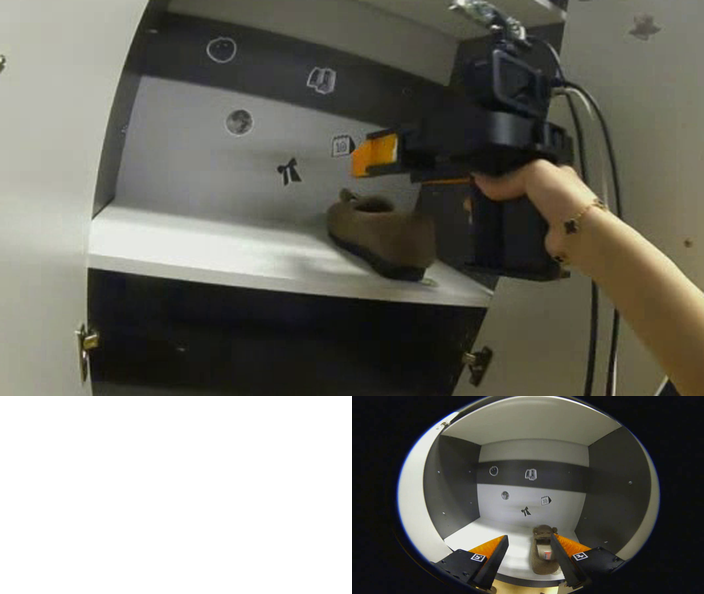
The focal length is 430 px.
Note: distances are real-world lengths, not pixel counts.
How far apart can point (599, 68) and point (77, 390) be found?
0.662 m

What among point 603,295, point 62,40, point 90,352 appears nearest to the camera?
point 62,40

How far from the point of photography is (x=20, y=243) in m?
0.166

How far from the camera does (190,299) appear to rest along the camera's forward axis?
1.963 feet

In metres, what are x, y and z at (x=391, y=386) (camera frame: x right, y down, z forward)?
(0.056, 0.301, 0.544)

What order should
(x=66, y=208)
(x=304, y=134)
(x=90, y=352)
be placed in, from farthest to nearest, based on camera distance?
(x=304, y=134)
(x=90, y=352)
(x=66, y=208)

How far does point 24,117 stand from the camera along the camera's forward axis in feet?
0.489

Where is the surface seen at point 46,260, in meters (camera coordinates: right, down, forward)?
(-0.186, 0.035, 0.206)

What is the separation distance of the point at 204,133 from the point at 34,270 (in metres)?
0.441

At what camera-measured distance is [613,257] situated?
0.243m

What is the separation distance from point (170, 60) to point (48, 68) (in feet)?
1.477

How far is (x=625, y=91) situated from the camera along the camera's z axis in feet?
1.277

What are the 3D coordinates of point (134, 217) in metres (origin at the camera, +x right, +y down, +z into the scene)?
(-0.273, 0.021, 0.483)

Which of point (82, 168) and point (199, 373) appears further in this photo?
point (199, 373)

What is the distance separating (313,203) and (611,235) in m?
0.493

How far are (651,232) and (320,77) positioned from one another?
1.713 ft

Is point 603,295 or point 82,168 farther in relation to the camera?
point 603,295

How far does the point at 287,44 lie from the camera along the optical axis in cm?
62.0

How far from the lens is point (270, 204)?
25.80 inches

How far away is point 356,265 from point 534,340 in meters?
0.236

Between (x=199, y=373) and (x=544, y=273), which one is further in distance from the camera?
(x=199, y=373)

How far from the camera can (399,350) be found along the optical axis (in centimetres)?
64.1

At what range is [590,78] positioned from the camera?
0.438 meters
